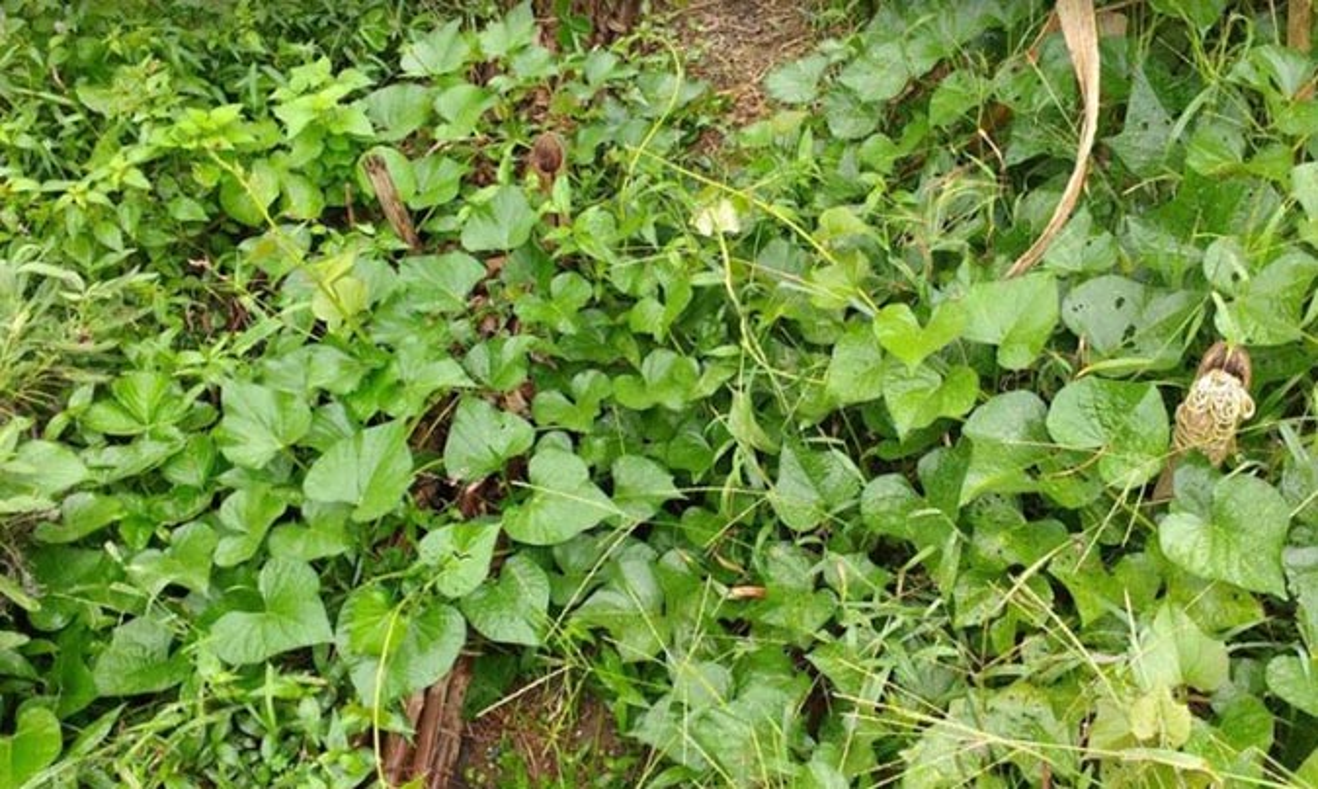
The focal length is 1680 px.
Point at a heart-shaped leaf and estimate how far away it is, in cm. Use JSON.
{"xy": [397, 643], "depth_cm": 137.1}
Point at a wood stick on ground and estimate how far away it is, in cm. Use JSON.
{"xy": [391, 202], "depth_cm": 169.2}
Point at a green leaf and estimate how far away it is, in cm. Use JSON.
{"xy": [1233, 536], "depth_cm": 125.6}
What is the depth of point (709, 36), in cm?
204.7
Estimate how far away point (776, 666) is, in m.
1.383
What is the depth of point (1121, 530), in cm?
134.6
